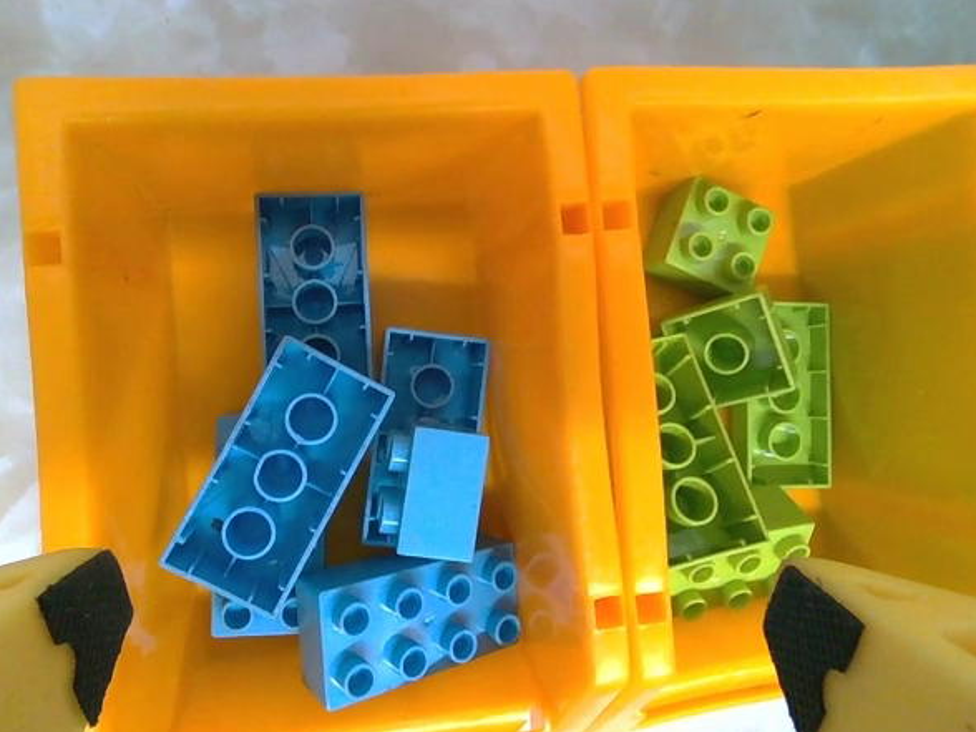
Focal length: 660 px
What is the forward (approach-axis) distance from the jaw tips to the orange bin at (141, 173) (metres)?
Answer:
Around 0.096m to go.
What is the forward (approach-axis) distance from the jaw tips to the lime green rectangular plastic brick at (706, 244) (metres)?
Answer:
Around 0.136m to go.
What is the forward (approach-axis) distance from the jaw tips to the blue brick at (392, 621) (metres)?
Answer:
Around 0.057m to go.
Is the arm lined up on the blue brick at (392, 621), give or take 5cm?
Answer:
No
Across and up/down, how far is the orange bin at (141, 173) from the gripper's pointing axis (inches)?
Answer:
The alignment correction needed for the orange bin at (141, 173) in the gripper's frame is 3.0in to the left and 1.6in up.
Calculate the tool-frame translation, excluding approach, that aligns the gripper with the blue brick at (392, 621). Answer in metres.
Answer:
It's 0.014m to the left and 0.072m down in the gripper's frame.
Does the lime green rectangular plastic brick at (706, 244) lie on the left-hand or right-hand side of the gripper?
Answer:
Should be right.
